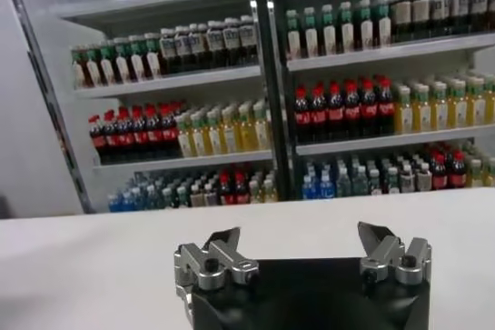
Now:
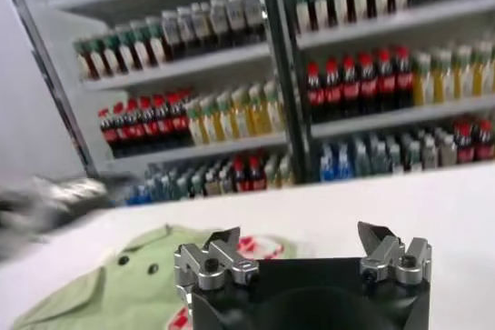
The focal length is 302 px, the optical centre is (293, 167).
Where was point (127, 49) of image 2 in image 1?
[124, 60]
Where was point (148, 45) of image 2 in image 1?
[144, 58]
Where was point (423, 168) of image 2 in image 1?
[400, 192]
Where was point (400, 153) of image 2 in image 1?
[379, 176]
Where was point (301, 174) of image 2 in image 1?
[284, 191]
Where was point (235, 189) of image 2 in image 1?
[220, 202]
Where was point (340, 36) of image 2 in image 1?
[327, 63]
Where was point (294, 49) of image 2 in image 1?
[284, 72]
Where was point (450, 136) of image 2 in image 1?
[427, 163]
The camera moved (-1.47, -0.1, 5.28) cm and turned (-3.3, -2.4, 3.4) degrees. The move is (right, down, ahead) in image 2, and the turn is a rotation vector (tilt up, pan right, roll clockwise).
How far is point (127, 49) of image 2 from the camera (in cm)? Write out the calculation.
In image 1: (124, 60)
Lens distortion: small
Corrected for the turn = (124, 60) rotated by (3.3, 2.4, -3.4) degrees = (130, 53)
Parallax in y = 53 - 49 = 4 px, too small to triangulate
Depth by eye ≈ 133.2 cm
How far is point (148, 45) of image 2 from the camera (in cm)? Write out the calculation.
In image 1: (144, 58)
Lens distortion: small
Corrected for the turn = (144, 58) rotated by (3.3, 2.4, -3.4) degrees = (150, 49)
Parallax in y = 49 - 45 = 4 px, too small to triangulate
Depth by eye ≈ 132.1 cm
